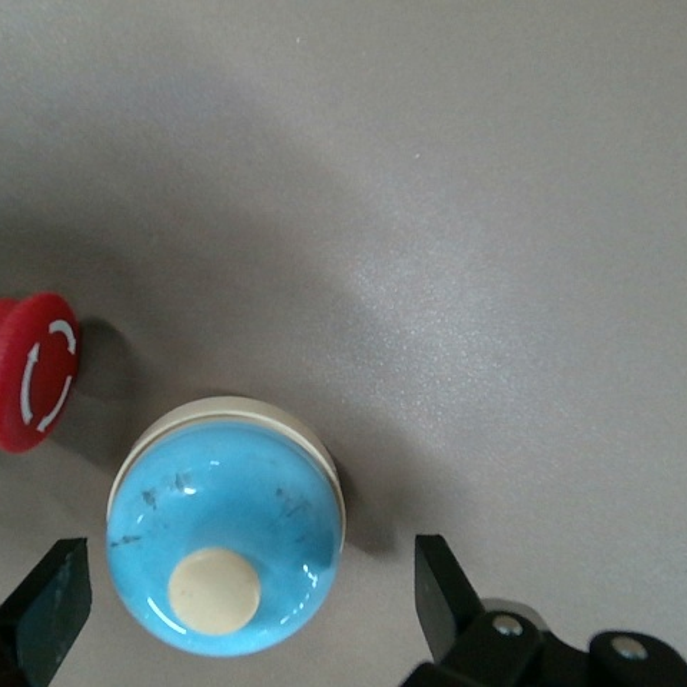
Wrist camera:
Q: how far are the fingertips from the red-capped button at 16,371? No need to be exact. 8 cm
